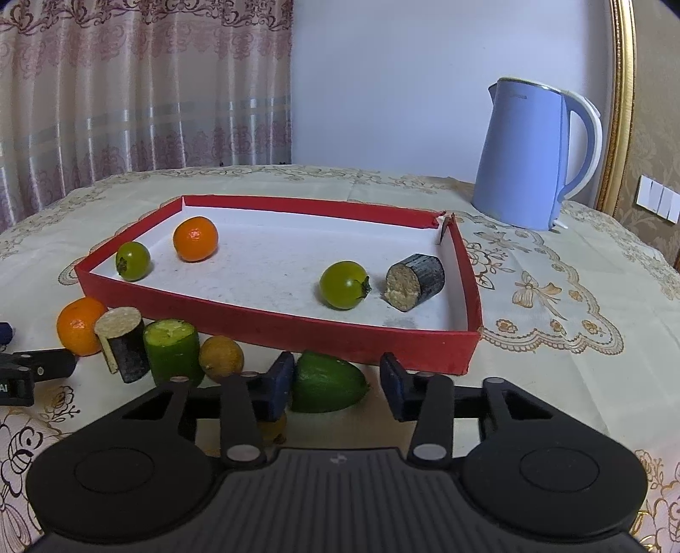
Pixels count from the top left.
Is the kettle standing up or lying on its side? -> The kettle is standing upright on the table.
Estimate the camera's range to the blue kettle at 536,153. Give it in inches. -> 14.6 in
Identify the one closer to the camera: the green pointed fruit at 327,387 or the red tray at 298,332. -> The green pointed fruit
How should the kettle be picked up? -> By its handle, keeping it upright
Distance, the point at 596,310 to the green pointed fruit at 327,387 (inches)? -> 11.2 in
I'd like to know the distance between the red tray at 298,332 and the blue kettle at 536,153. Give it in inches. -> 16.8 in
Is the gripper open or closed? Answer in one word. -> Open
